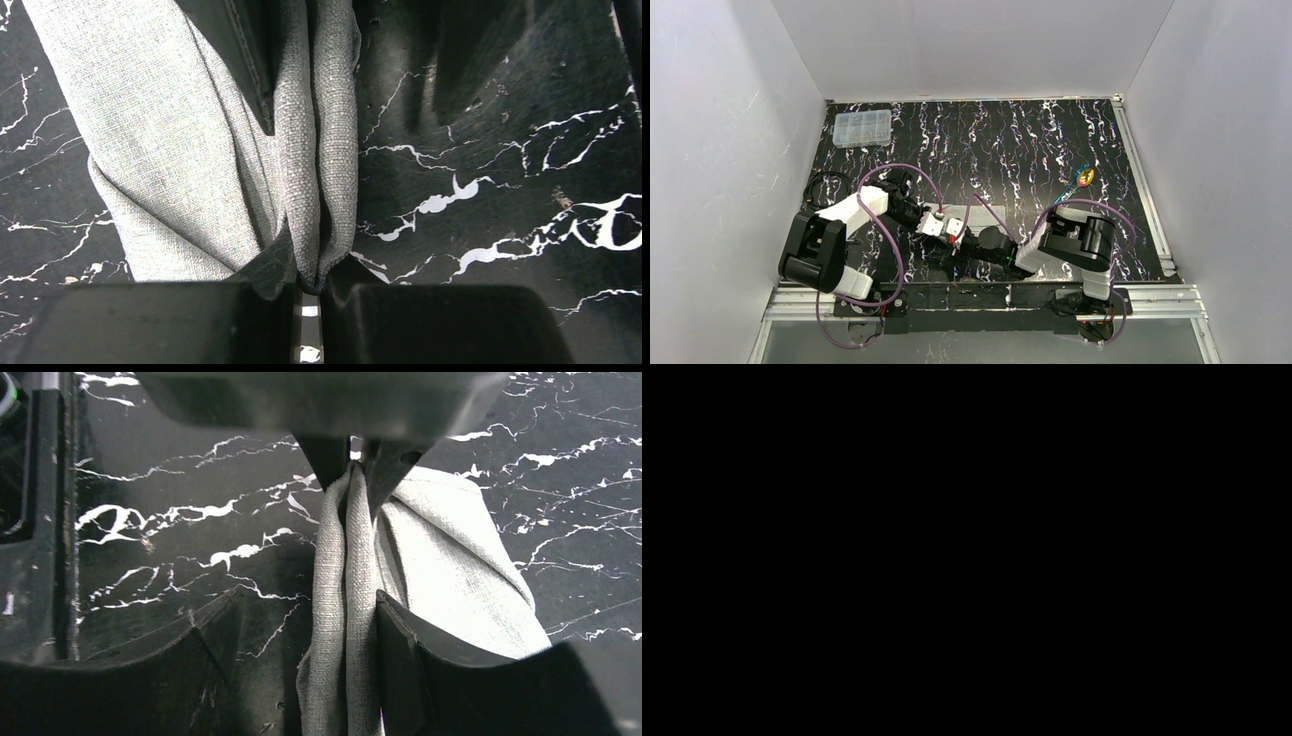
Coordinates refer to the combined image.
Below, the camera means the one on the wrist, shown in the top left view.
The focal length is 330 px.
> Is the gripper to the left of the napkin at pixel column 189, row 114 in the image? True or false?
False
> Along the viewing direction, how far away is the napkin at pixel column 189, row 114? Answer in a sentence.
The napkin at pixel column 189, row 114 is at a depth of 15.6 cm.
